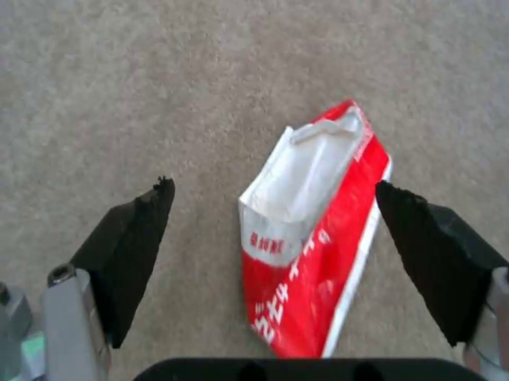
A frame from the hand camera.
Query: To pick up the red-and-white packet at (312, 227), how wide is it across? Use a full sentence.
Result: The red-and-white packet at (312, 227) is roughly 4.0 inches across.
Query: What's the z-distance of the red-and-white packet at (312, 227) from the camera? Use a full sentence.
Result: The red-and-white packet at (312, 227) lies at roughly 7.1 inches from the camera.
